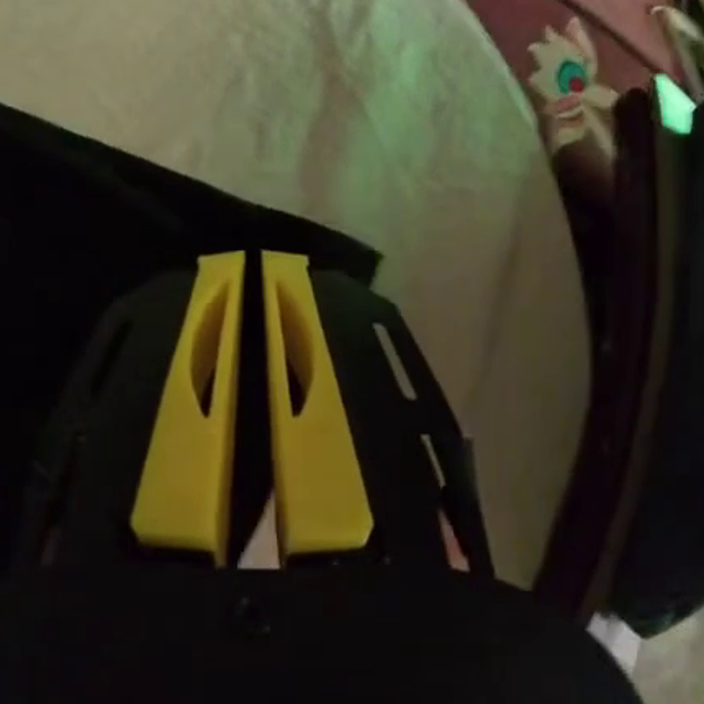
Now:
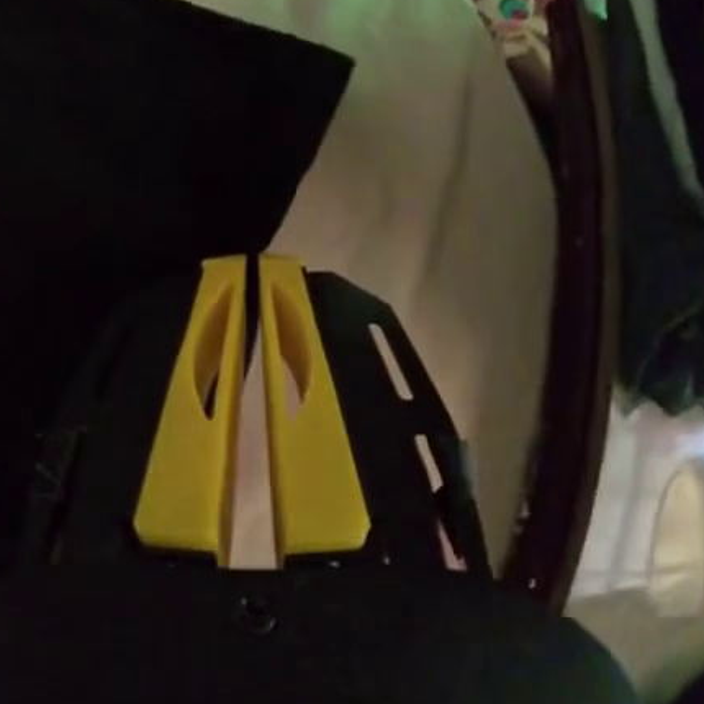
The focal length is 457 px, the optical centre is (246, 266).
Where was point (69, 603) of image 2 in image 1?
on the gripper
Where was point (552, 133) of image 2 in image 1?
[600, 305]
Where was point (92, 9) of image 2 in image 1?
[56, 186]
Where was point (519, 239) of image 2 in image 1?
[539, 441]
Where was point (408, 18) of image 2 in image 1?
[451, 161]
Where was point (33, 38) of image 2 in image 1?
out of view
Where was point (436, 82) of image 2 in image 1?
[475, 256]
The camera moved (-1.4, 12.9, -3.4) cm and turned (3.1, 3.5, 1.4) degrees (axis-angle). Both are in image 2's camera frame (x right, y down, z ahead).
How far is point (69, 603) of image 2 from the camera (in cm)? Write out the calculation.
In image 1: it moves with the camera, so can't triangulate
Depth: about 4.5 cm
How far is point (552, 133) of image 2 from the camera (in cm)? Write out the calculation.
In image 1: (600, 305)
Lens distortion: too large to triangulate
Depth: about 28.2 cm
